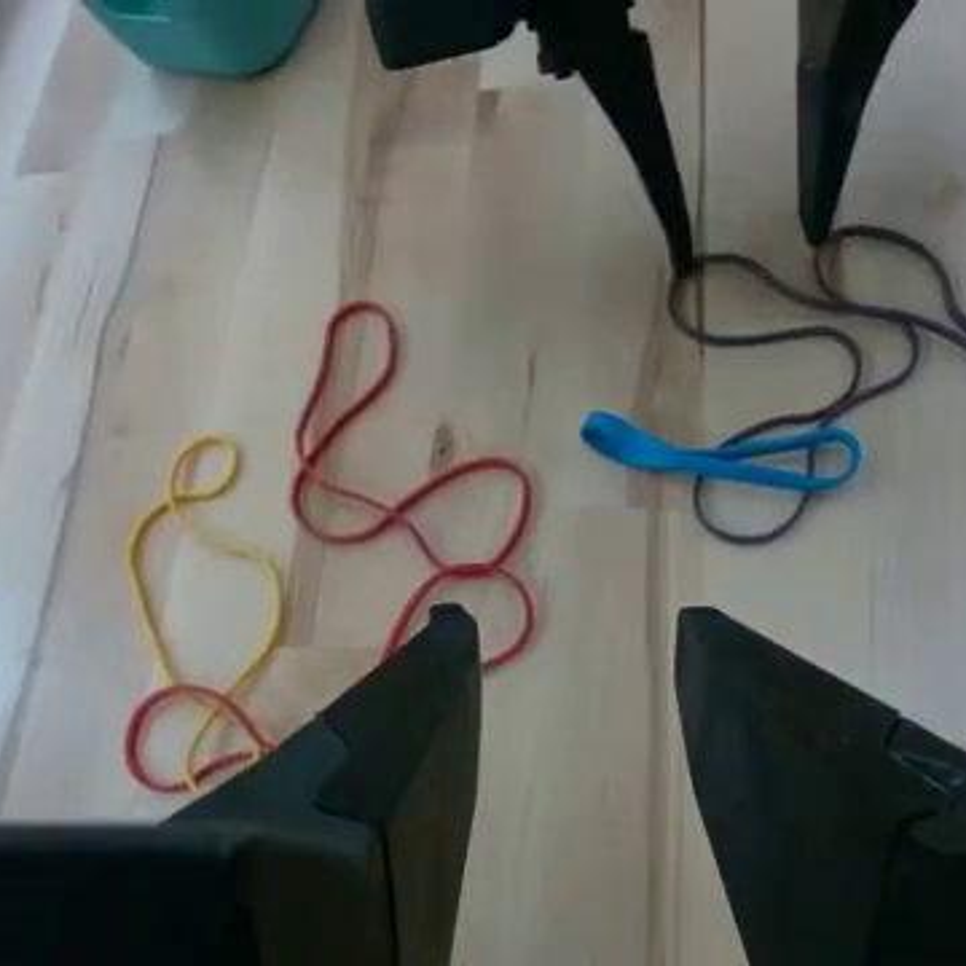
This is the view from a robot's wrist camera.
The teal basket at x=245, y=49, left of the hand or right of it?
Answer:
left
What distance along the pointing axis separates the jaws from the teal basket?
Answer:
0.303 m
